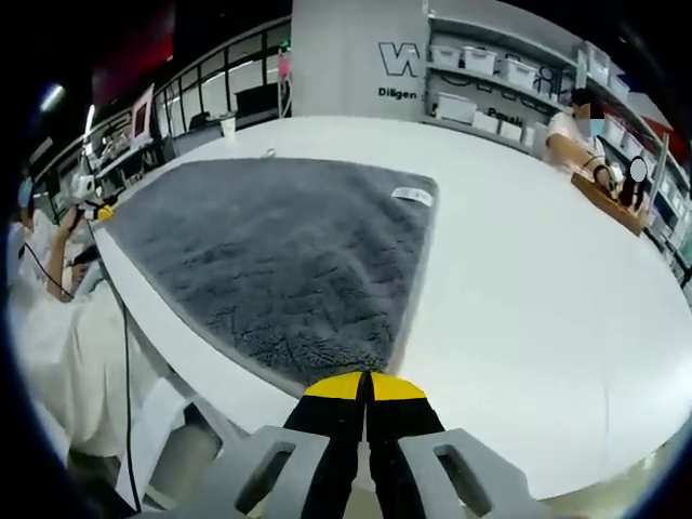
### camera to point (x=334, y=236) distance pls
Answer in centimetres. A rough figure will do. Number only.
21

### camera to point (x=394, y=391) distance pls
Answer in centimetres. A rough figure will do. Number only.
8

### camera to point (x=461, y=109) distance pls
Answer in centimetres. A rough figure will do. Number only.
169

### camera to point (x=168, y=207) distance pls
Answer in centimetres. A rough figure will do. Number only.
28

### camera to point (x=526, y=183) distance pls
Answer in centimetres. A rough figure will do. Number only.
41

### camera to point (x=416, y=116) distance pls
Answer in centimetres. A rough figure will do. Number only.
219

